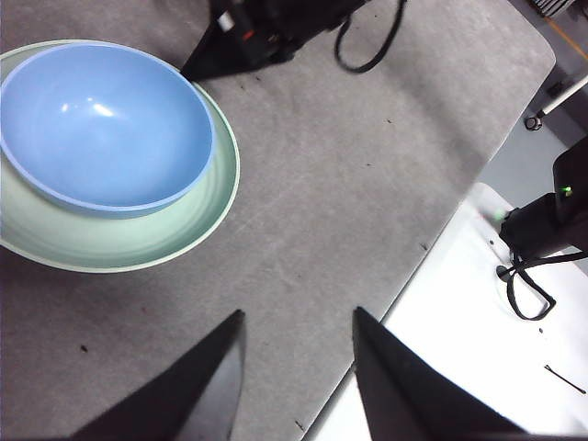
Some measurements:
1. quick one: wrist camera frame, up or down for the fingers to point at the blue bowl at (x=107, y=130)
Up
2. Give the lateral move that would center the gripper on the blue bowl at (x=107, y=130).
Left: 14.5 cm
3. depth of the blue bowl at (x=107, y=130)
About 31.3 cm
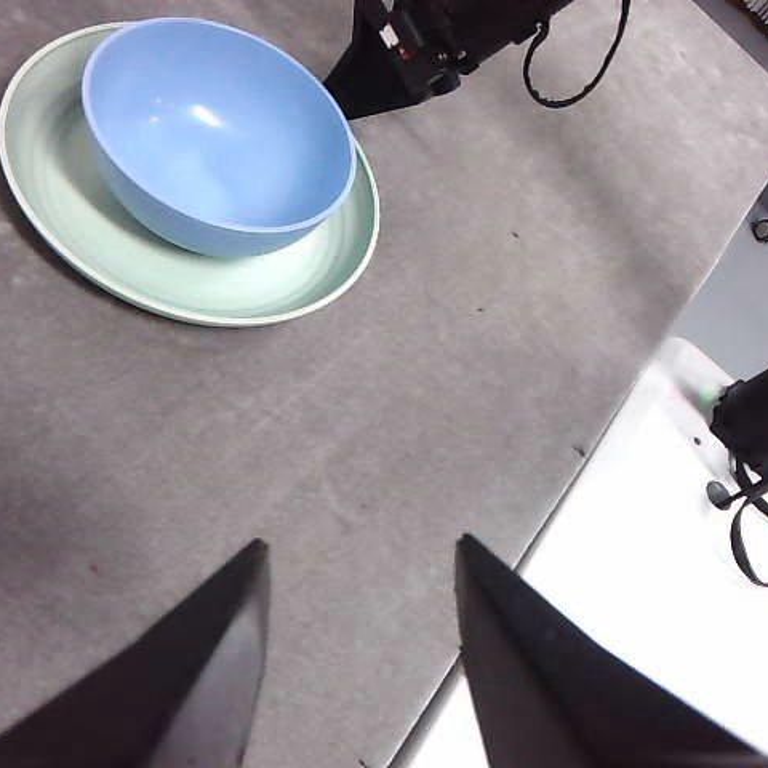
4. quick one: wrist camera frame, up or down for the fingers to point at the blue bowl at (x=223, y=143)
Up
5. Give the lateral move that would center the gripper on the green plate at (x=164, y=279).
Left: 10.3 cm
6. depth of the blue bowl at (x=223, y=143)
About 42.1 cm
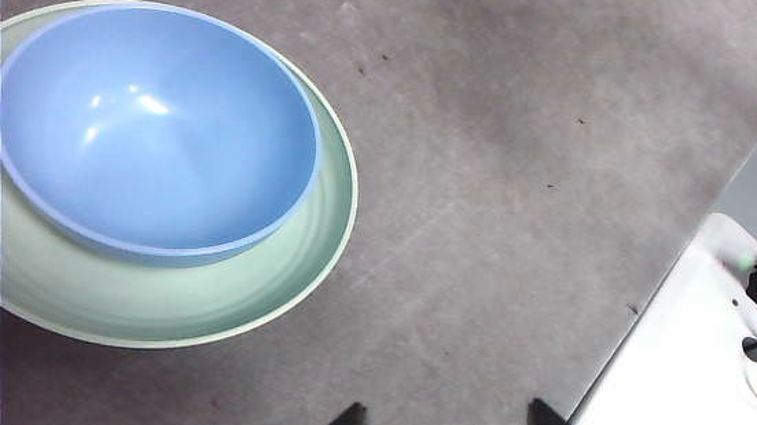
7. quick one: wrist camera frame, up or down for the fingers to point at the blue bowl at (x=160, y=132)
Up
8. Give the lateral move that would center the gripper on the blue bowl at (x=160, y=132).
Left: 14.4 cm
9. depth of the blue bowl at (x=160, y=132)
About 31.0 cm
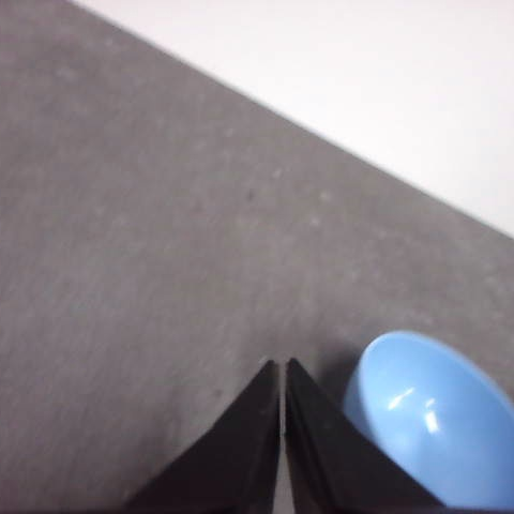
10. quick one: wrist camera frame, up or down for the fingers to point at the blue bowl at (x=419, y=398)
Down
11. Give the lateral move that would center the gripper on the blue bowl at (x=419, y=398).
Right: 9.5 cm
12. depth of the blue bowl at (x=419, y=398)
About 34.5 cm
